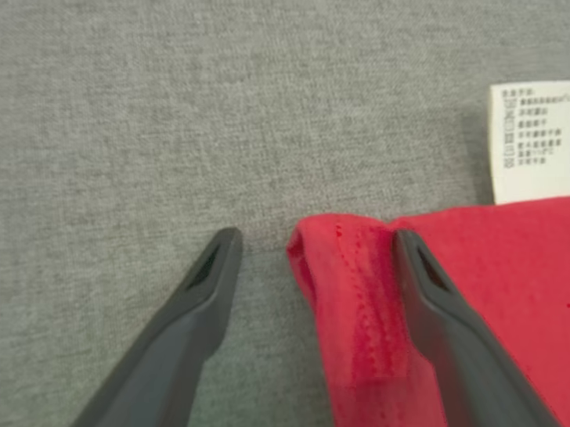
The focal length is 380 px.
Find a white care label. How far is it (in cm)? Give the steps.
Pixel: (535, 143)
Endpoints: (534, 81), (539, 197)
Size in pixels = √((539 - 534)² + (197 - 81)²) = 116 px
Actual size ≈ 3.4 cm
Distance from the camera = focal length · actual size / size in pixels = 380 · 3.4 / 116 = 11.1 cm
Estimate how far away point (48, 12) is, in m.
0.10
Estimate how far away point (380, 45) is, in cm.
11.8
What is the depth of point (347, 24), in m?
0.12
